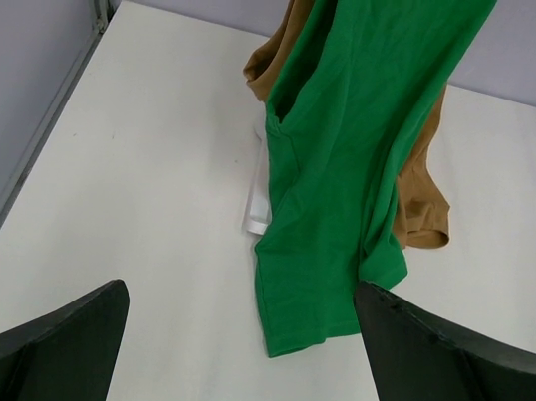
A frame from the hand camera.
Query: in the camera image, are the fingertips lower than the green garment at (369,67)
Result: Yes.
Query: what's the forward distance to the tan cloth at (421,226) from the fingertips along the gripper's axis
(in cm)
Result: It's 26.3 cm.
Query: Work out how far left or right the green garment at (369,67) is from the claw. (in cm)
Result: 11.2 cm to the right, approximately.
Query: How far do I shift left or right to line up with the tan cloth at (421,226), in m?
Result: Close to 0.225 m to the right.
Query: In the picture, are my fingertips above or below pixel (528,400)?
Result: The fingertips appear above pixel (528,400) in the picture.
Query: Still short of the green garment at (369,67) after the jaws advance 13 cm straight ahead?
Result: yes
